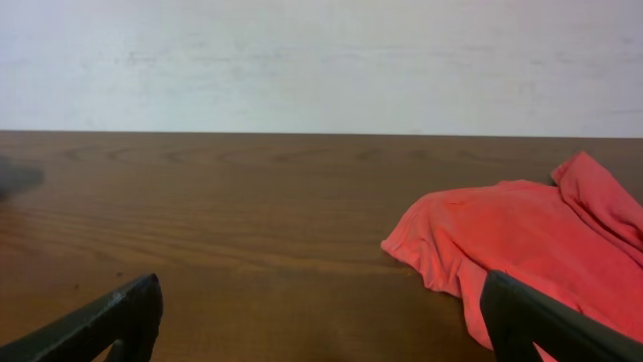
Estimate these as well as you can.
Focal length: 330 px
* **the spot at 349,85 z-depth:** 56.8 cm
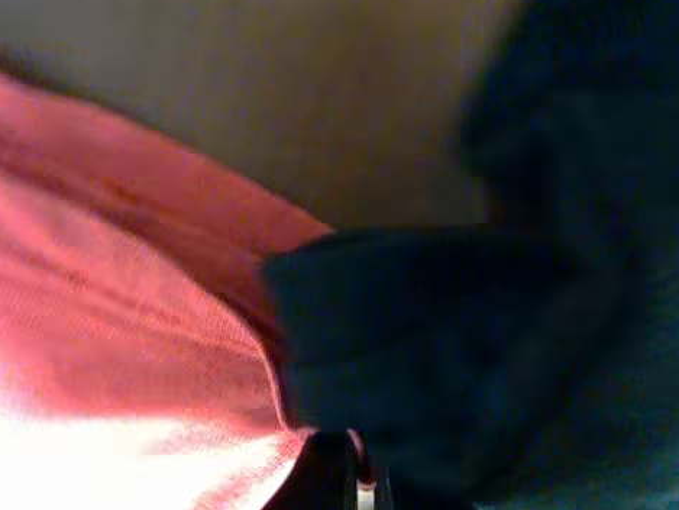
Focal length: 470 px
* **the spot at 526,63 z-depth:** 7.0 cm
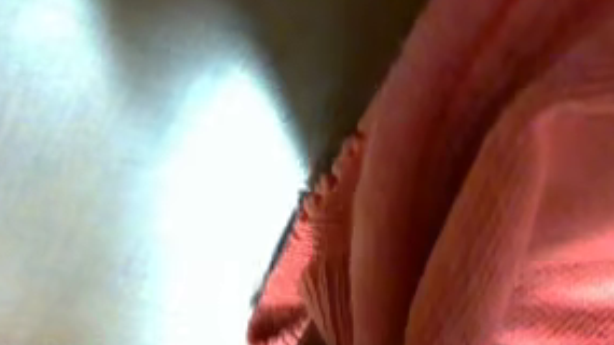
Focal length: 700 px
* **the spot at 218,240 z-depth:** 9.7 cm
